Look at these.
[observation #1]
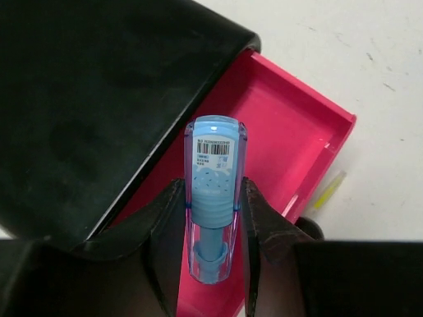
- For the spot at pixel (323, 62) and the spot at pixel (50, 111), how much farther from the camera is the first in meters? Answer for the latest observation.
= 0.194
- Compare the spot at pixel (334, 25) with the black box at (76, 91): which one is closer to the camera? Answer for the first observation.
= black box at (76, 91)
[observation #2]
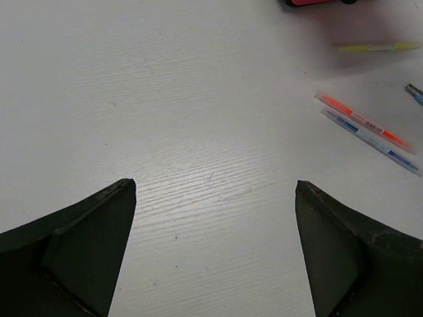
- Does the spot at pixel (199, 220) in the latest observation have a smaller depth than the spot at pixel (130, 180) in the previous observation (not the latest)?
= Nope.
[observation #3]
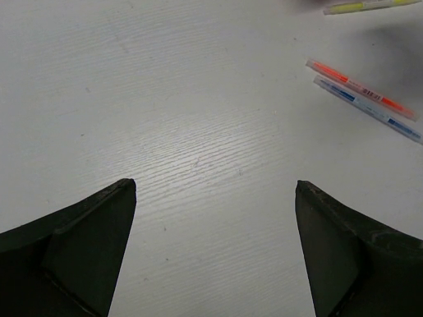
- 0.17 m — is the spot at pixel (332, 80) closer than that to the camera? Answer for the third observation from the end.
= Nope.
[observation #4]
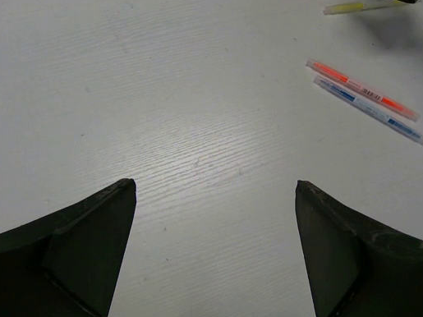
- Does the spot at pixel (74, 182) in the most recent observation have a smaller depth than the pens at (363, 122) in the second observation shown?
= Yep.
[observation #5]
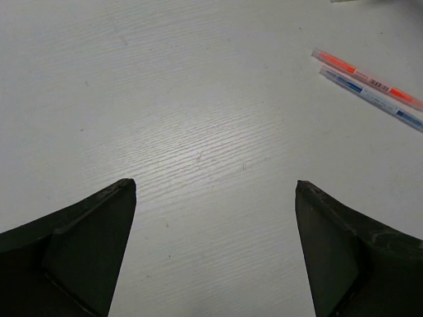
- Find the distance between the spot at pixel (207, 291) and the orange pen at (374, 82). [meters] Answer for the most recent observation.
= 0.299
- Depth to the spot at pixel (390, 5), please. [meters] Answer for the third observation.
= 0.423
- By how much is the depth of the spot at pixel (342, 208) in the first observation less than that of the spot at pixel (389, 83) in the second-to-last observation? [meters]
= 0.058
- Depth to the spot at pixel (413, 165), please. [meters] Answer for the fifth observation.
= 0.355
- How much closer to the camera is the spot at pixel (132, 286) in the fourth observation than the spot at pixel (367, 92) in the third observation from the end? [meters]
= 0.073
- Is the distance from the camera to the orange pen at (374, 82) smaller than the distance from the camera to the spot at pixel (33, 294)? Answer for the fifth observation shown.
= Nope.
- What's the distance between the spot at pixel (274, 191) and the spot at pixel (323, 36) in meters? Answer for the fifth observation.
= 0.203
